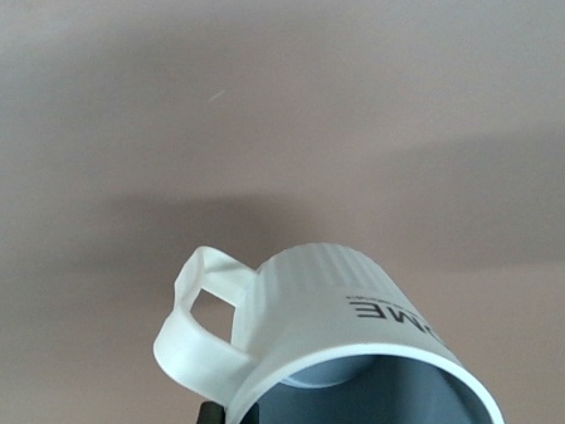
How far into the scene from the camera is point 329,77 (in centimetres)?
29.7

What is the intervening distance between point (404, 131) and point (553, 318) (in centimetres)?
18.4

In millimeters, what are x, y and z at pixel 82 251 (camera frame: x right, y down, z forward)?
(-151, 30, 360)

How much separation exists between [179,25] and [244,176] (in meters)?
0.099

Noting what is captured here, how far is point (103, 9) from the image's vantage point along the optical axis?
0.949 feet

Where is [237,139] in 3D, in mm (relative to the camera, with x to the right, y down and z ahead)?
(-29, -46, 317)

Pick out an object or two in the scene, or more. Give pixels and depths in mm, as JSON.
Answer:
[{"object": "cup", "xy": [360, 322], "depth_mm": 142}]

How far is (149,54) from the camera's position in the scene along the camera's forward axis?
0.298m

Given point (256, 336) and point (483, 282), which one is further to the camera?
point (483, 282)

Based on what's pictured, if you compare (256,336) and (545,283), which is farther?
(545,283)

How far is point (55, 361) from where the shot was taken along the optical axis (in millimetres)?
409

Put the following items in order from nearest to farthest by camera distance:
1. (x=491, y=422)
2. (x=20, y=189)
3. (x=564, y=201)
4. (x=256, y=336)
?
1. (x=491, y=422)
2. (x=256, y=336)
3. (x=564, y=201)
4. (x=20, y=189)

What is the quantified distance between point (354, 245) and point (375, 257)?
0.018m

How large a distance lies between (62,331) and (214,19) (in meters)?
0.278

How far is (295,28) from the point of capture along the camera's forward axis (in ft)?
0.942

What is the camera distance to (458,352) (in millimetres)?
376

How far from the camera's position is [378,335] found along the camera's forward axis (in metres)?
0.135

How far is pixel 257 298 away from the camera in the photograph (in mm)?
189
